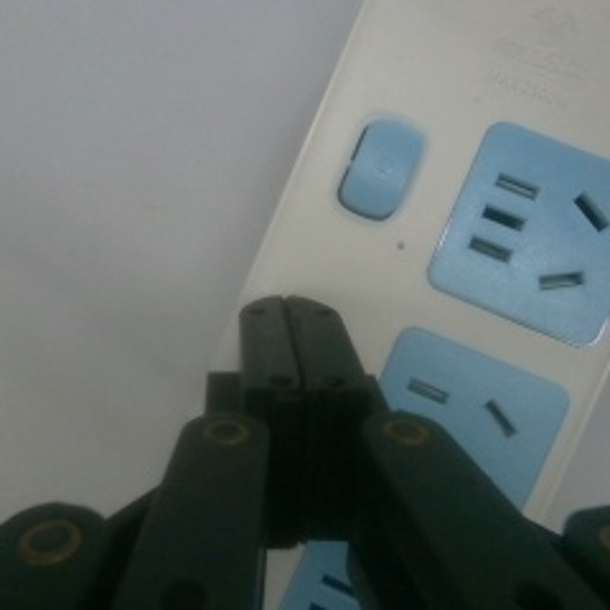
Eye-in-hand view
true width of the blue switch: 0.012 meters.
the blue switch range from camera: 0.106 meters.
the blue switch actual length: 0.019 meters.
